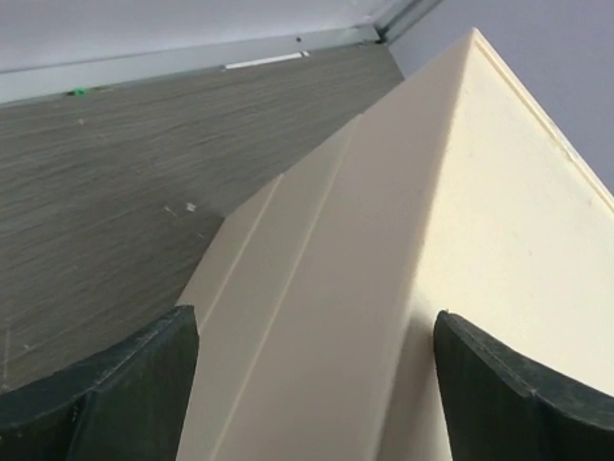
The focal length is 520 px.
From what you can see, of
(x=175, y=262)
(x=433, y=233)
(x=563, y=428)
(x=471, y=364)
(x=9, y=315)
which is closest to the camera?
(x=563, y=428)

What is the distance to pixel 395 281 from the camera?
0.156 m

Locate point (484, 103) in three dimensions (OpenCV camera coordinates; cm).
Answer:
(7.6, -5.5, 22.2)

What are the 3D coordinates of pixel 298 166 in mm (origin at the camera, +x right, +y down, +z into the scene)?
(-5, -41, 335)

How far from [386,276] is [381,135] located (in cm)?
10.0

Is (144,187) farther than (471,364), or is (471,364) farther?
(144,187)

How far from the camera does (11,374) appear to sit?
284 millimetres

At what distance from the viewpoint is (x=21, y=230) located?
1.040 ft

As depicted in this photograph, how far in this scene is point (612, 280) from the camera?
0.250m

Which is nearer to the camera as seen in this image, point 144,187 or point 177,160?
point 144,187

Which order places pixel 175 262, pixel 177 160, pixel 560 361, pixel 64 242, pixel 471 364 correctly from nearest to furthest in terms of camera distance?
pixel 471 364
pixel 560 361
pixel 64 242
pixel 175 262
pixel 177 160

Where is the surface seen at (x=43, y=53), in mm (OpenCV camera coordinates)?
(-182, -122, 366)

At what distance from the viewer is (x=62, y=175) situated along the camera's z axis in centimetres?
34.5

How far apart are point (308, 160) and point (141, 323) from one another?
154 mm

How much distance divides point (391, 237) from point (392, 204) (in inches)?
0.73

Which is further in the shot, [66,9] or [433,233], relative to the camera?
[66,9]

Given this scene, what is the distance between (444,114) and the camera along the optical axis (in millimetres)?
205

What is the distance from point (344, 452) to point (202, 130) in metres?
0.350

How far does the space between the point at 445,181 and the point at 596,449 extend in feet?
0.419

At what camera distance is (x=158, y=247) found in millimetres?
368

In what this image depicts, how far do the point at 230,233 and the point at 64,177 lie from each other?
4.49 inches

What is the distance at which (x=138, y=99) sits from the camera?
406mm

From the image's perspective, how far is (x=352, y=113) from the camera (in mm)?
574
